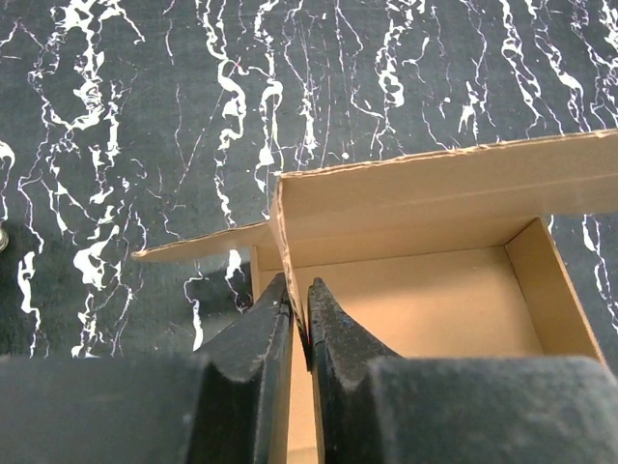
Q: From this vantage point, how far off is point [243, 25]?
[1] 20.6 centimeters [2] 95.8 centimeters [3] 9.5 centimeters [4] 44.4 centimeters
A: [4] 44.4 centimeters
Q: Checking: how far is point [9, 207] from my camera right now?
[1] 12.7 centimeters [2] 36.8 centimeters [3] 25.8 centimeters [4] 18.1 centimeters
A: [2] 36.8 centimeters
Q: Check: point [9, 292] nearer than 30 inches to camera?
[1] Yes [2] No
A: [1] Yes
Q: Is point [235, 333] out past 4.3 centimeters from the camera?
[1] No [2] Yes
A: [2] Yes
